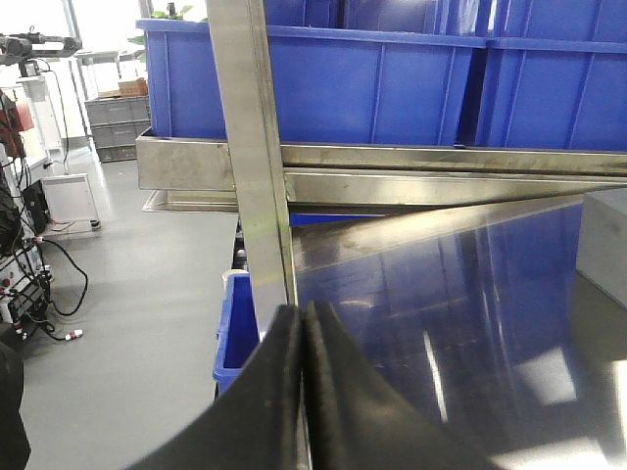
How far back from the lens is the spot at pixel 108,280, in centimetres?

Approximately 230.7 cm

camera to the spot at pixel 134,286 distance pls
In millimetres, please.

Approximately 2220 mm

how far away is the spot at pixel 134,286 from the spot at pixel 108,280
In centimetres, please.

Approximately 17.8 cm

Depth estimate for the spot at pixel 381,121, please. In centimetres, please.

Approximately 72.1 cm

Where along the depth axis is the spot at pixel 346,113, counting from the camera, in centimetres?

Approximately 71.1 cm

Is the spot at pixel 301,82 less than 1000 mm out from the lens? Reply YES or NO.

YES

